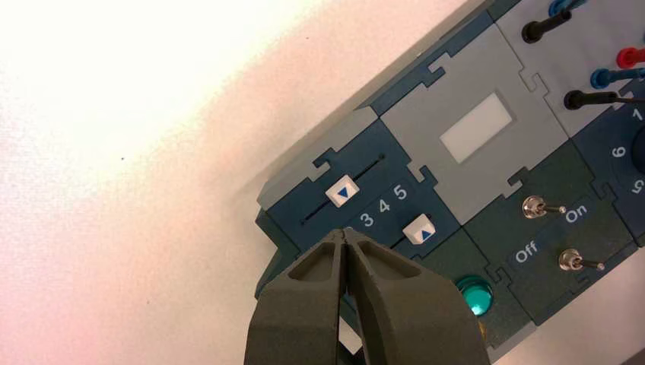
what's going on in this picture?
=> a dark gripper is held over a puzzle-like control panel with sliders, toggle switches, a round button and some plugged-in cables, all on a pale surface.
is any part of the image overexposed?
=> yes, the upper left
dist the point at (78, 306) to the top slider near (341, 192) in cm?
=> I'd say 28.5 centimetres.
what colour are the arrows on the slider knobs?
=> blue
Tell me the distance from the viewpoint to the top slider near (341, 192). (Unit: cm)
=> Roughly 21.5 centimetres.
